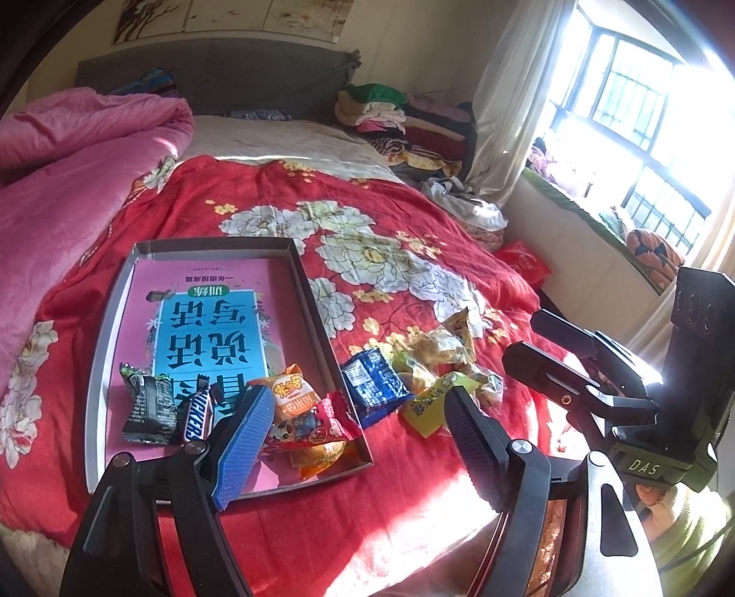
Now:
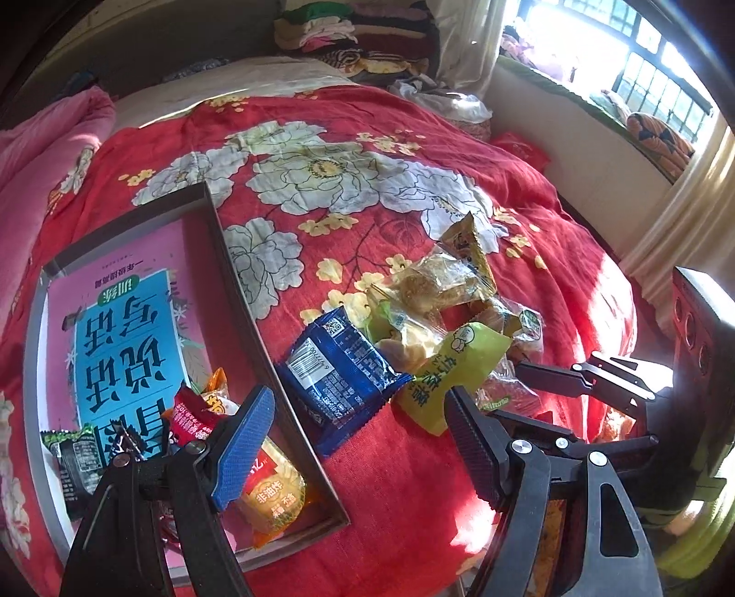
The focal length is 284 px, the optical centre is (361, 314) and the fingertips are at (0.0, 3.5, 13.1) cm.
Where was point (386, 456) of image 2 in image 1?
[392, 443]
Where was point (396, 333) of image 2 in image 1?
[409, 370]
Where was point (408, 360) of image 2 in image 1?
[415, 386]
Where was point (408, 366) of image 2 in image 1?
[414, 390]
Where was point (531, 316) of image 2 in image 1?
[496, 378]
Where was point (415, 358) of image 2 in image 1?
[419, 386]
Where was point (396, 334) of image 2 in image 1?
[409, 370]
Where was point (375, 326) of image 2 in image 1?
[395, 365]
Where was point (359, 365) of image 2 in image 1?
[386, 381]
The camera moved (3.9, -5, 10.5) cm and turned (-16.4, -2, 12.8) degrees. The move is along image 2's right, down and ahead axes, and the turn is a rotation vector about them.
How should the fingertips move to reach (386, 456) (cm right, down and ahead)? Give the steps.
In image 1: (392, 443)
Lens distortion: small
Without the rotation = (392, 443) rotated by (16.4, 2, -12.8) degrees = (416, 345)
Shift in y = 345 - 456 = -111 px
Pixels from centre = 345 - 314 = 31 px
Depth = (focal length * move down - pixels from centre * move ahead) / shift = (284 * (-5) - 31 * 10.5) / (-111) = (-1420 - 325.5) / (-111) = -1745.5 / (-111) = 15.7 cm
Right of the camera ~ 1.5 cm
Down from the camera ~ 8.6 cm
From the fingertips = (right, down, depth) - fingertips = (1.5, 8.6, 15.7) - (0.0, 3.5, 13.1) = (1.5, 5.1, 2.6) cm
Is that point where the fingertips would close? no
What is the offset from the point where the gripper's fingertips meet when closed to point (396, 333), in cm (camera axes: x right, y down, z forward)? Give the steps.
In image 1: (409, 370)
Lens distortion: small
Without the rotation = (409, 370) rotated by (16.4, 2, -12.8) degrees = (421, 276)
Shift in y = 276 - 333 = -57 px
Pixels from centre = 276 - 314 = -38 px
Depth = (focal length * move down - pixels from centre * move ahead) / shift = (284 * (-5) - (-38) * 10.5) / (-57) = (-1420 - (-399)) / (-57) = -1021 / (-57) = 17.9 cm
Right of the camera = (x - centre x) * depth / focal length = (396 - 361) * 17.9 / 284 = 2.2 cm
Down from the camera = (y - centre y) * depth / focal length = (333 - 314) * 17.9 / 284 = 1.2 cm
From the fingertips = (right, down, depth) - fingertips = (2.2, 1.2, 17.9) - (0.0, 3.5, 13.1) = (2.2, -2.3, 4.8) cm
Is that point where the fingertips would close? no
